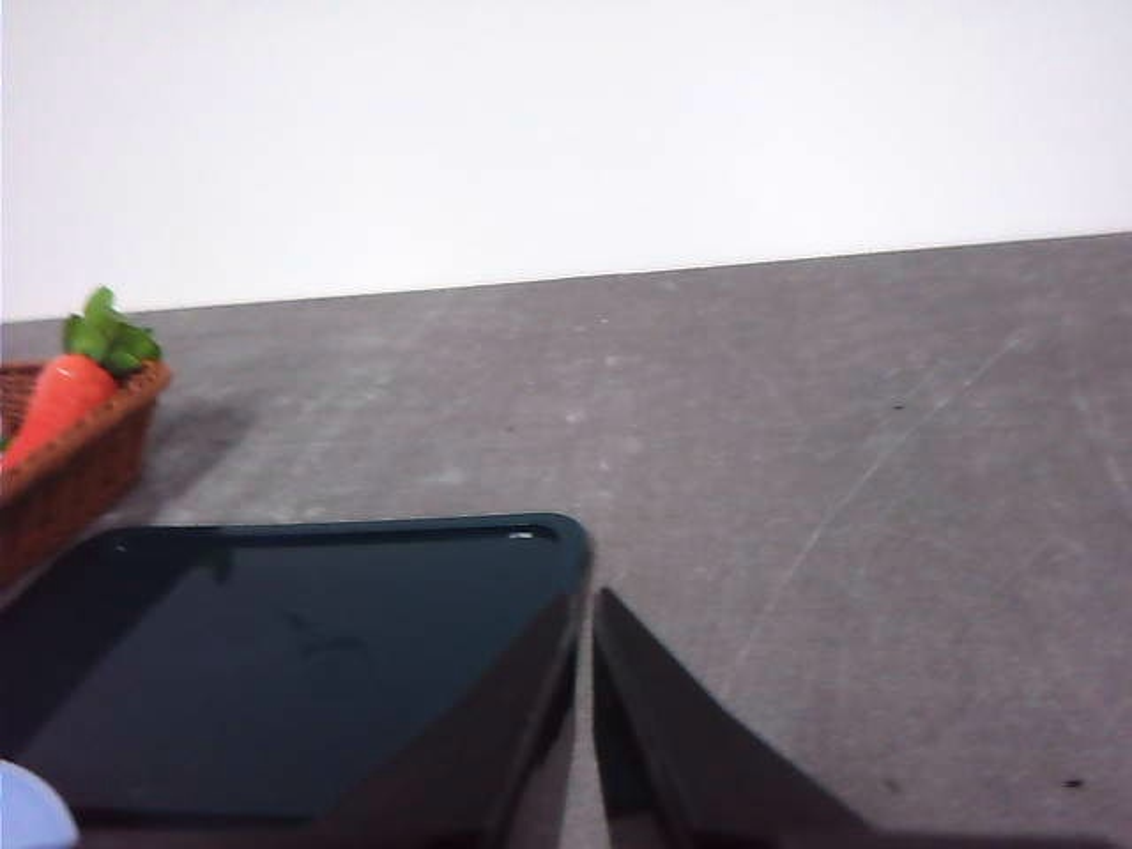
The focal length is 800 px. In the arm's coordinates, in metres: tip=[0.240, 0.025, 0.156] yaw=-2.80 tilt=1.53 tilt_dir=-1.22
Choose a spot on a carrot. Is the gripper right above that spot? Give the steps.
Carrot: pixel (103, 345)
Going straight down, the gripper lands: below the image
Gap right in the image ≈ -0.275 m
Gap up in the image ≈ 0.326 m
Image right, in the arm's axes = (cos(yaw), sin(yaw)) = (cos(-2.80), sin(-2.80)) = (-0.942, -0.335)
Image up, in the arm's axes = (-sin(yaw), cos(yaw)) = (0.335, -0.942)
Move = gap right * image right + gap up * image up = -0.275 * (-0.942, -0.335) + 0.326 * (0.335, -0.942) = (0.368, -0.215) m
Target = tip + move = (0.240, 0.025) + (0.368, -0.215) = (0.608, -0.190) m
Distance to move = sqrt(0.368^2 + (-0.215)^2) = 0.426 m
Lined up (within 0.02 m)? 0.426 >= 0.02, so no
